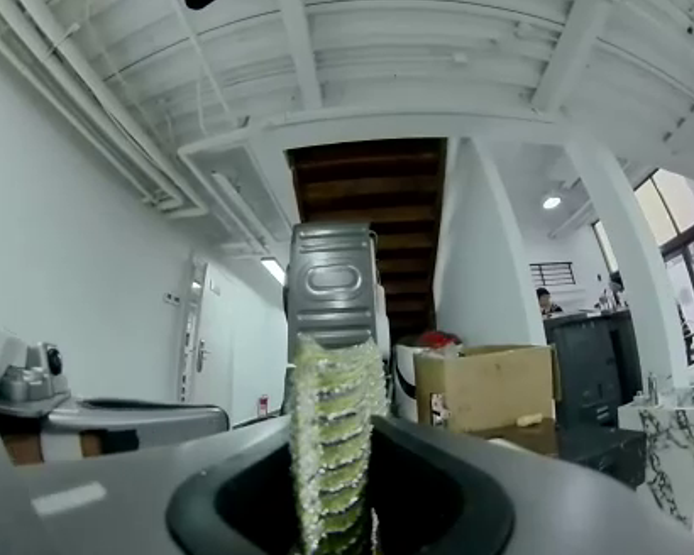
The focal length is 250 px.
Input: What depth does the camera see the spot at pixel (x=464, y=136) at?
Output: 1625 millimeters
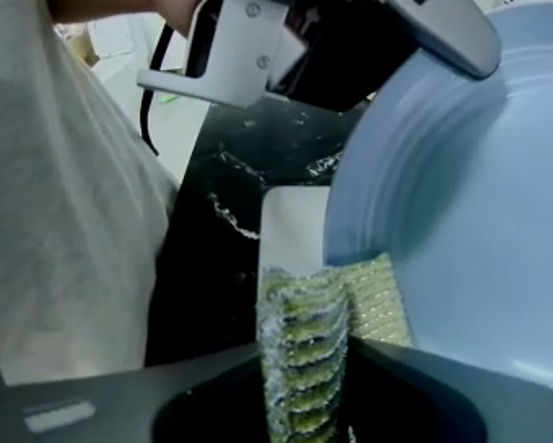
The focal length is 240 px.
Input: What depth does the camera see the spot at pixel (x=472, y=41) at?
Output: 75 millimeters
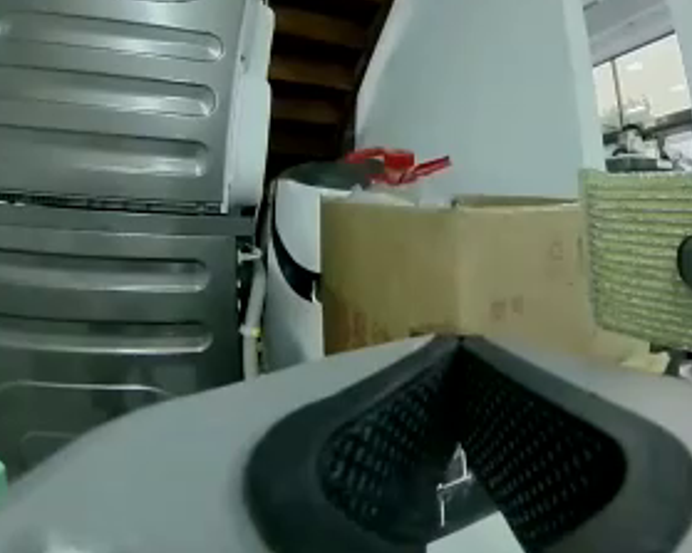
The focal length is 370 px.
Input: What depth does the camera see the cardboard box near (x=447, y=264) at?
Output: 439 millimeters
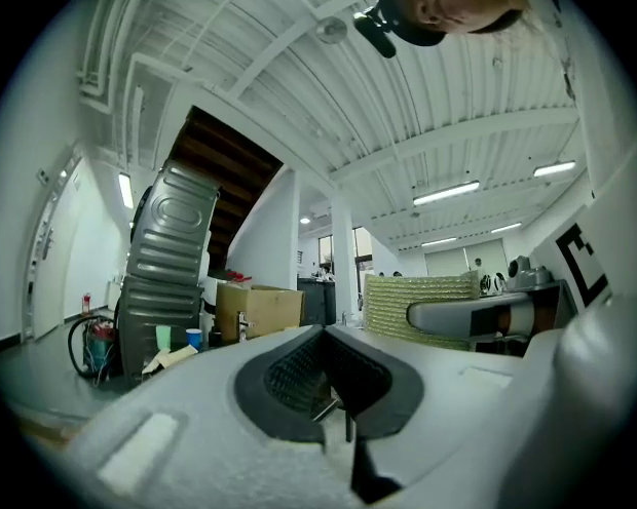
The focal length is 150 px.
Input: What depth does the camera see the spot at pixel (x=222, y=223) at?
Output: 2048 millimeters
